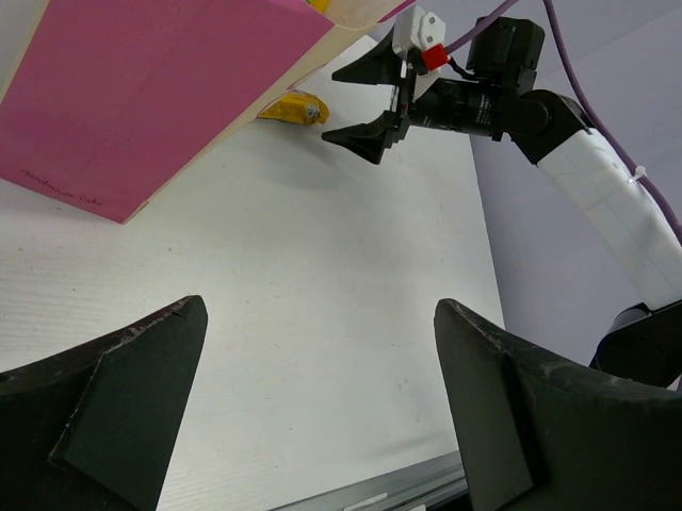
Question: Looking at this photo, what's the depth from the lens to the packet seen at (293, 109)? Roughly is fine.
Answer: 20 inches

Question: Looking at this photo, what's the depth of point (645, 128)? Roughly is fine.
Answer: 29 inches

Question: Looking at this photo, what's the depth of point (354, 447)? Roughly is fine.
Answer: 19 inches

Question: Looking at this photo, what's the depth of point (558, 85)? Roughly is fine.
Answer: 34 inches

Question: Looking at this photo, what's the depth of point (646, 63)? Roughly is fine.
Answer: 30 inches

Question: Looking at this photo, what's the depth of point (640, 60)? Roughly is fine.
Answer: 30 inches

